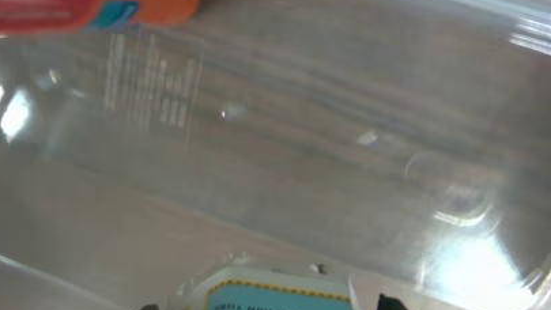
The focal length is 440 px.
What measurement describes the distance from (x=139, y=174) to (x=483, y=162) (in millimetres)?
150

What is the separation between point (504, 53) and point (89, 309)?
0.243 m

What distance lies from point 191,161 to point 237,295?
5.09 inches

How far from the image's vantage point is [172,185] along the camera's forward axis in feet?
0.681

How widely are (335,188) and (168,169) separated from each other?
3.05 inches

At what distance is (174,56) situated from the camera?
186 mm

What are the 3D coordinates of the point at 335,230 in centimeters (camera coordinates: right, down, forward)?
(2.6, 3.4, 20.0)

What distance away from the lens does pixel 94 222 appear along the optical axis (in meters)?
0.225

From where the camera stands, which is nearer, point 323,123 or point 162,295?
point 323,123

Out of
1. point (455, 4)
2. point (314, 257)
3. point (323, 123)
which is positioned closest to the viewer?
point (455, 4)

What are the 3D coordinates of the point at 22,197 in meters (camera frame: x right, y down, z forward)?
(-0.138, 0.023, 0.229)

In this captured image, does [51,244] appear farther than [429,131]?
Yes

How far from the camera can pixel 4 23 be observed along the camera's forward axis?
8.3 cm

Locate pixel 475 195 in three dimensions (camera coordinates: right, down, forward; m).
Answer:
(0.080, 0.016, 0.183)

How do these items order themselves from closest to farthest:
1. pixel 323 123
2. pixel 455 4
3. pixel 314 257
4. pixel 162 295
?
pixel 455 4 → pixel 323 123 → pixel 314 257 → pixel 162 295

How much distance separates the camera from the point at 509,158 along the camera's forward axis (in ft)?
0.578

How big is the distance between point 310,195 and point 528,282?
98 mm

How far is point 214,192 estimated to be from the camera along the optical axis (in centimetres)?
20.5

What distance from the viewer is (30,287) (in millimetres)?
251

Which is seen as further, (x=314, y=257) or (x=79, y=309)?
(x=79, y=309)

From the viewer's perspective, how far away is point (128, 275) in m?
0.232

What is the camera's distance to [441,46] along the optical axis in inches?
6.62

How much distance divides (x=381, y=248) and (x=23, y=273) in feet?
0.671
